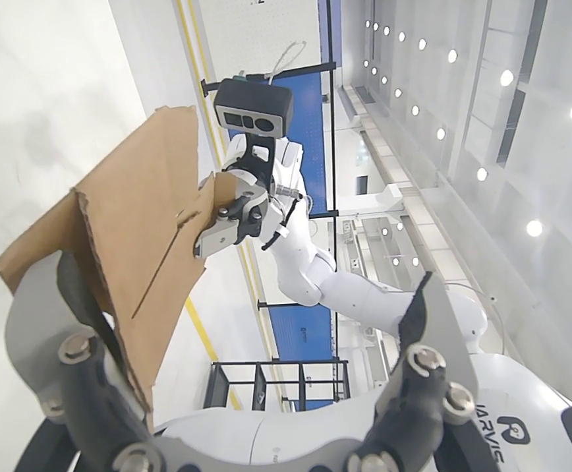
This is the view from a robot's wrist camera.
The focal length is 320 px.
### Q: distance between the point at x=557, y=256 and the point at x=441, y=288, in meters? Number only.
5.15

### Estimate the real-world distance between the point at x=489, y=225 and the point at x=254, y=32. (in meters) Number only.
4.43

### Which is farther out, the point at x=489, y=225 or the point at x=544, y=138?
point at x=489, y=225

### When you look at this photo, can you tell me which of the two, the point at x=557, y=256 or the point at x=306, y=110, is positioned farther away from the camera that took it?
point at x=557, y=256

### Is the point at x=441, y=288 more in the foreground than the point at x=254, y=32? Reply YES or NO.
YES.

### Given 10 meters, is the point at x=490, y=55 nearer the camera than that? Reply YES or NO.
YES.

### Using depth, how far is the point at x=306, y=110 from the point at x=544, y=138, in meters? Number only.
3.21

